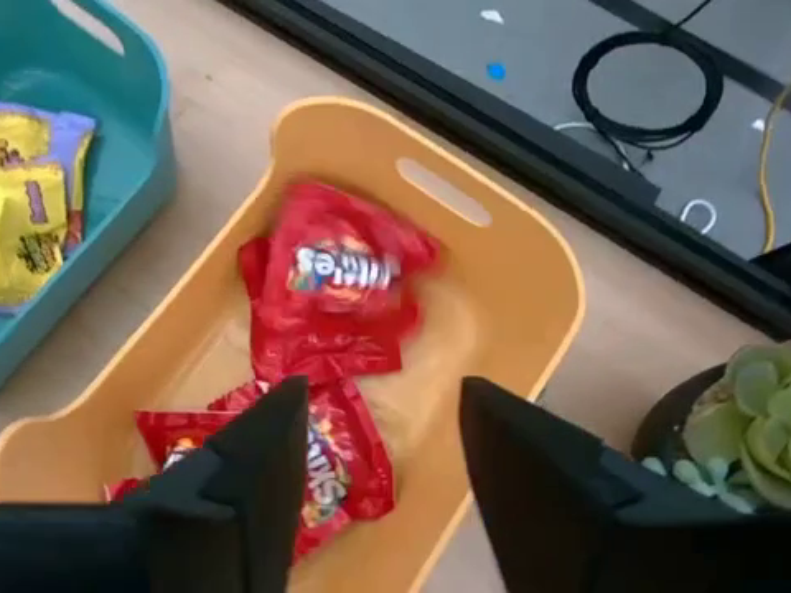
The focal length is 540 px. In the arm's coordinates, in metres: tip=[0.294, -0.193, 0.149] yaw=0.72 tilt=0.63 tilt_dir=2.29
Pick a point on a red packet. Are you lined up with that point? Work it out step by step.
Red packet: at (338, 277)
Where the gripper would land if it went straight down: (355, 425)
Error right in the picture ≈ -0.008 m
Error up in the picture ≈ 0.065 m
Picture right, in the arm's axes = (cos(yaw), sin(yaw)) = (cos(0.72), sin(0.72)) = (0.752, 0.659)
Picture up, in the arm's axes = (-sin(yaw), cos(yaw)) = (-0.659, 0.752)
Move = error right * picture right + error up * picture up = -0.008 * (0.752, 0.659) + 0.065 * (-0.659, 0.752) = (-0.049, 0.044) m
Target = tip + move = (0.294, -0.193) + (-0.049, 0.044) = (0.245, -0.149) m
Distance to move = sqrt((-0.049)^2 + 0.044^2) = 0.066 m
Lined up (within 0.02 m)? 0.066 >= 0.02, so no
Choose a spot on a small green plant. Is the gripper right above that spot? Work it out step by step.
Small green plant: at (780, 420)
Where the gripper would land if it went straight down: (355, 425)
Error right in the picture ≈ 0.155 m
Error up in the picture ≈ -0.001 m
Picture right, in the arm's axes = (cos(yaw), sin(yaw)) = (cos(0.72), sin(0.72)) = (0.752, 0.659)
Picture up, in the arm's axes = (-sin(yaw), cos(yaw)) = (-0.659, 0.752)
Move = error right * picture right + error up * picture up = 0.155 * (0.752, 0.659) + (-0.001) * (-0.659, 0.752) = (0.117, 0.101) m
Target = tip + move = (0.294, -0.193) + (0.117, 0.101) = (0.411, -0.092) m
Distance to move = sqrt(0.117^2 + 0.101^2) = 0.155 m
Lined up (within 0.02 m)? 0.155 >= 0.02, so no
